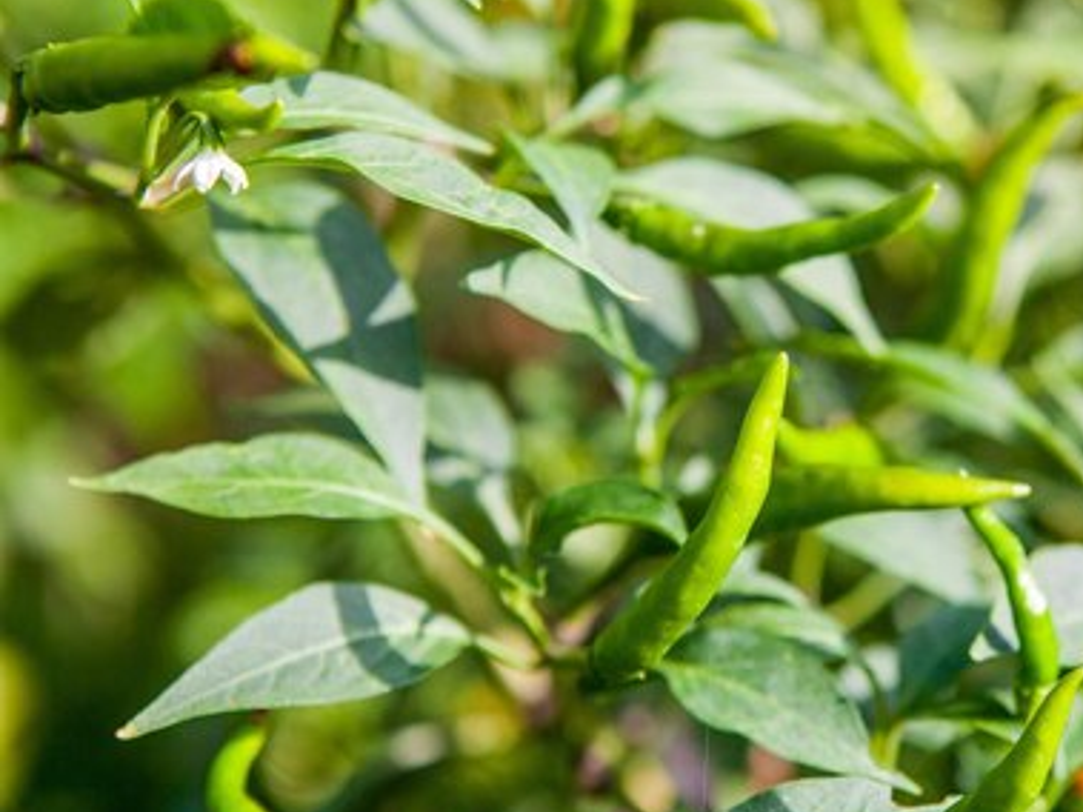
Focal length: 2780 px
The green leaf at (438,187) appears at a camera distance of forty-one centimetres.
